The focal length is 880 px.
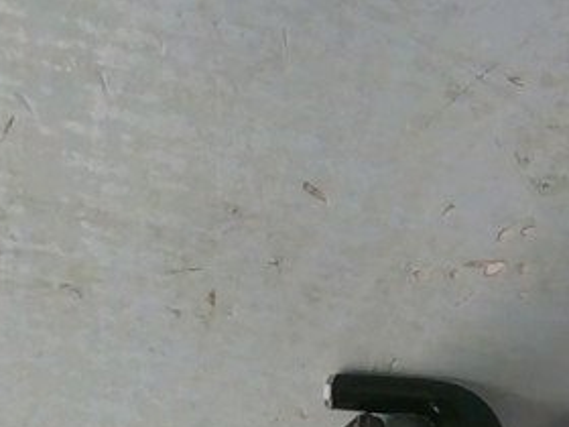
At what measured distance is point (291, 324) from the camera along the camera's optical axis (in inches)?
5.74

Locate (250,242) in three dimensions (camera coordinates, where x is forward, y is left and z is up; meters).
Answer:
(0.143, 0.005, -0.005)

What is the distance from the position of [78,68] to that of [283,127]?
1.20 inches

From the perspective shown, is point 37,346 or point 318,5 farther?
point 37,346

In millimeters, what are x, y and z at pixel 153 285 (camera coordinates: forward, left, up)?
(150, 20, -12)

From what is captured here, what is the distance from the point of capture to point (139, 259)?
14.9 cm

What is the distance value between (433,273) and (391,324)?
0.012 m

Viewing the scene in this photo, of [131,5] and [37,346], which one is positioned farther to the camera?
[37,346]

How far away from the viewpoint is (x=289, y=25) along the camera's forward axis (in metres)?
0.130

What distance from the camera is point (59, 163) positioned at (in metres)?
0.146

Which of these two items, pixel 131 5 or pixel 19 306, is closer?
pixel 131 5

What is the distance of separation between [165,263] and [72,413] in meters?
0.036

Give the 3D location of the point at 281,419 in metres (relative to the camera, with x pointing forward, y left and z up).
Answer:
(0.153, 0.000, -0.036)

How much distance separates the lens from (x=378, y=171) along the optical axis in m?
0.134

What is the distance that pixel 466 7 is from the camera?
123 millimetres

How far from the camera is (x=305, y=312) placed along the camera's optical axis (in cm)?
14.5

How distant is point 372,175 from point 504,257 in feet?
0.078

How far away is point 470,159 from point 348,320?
0.110 ft

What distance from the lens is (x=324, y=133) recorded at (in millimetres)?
134

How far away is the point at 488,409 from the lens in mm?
142

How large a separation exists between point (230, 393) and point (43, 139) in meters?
0.050
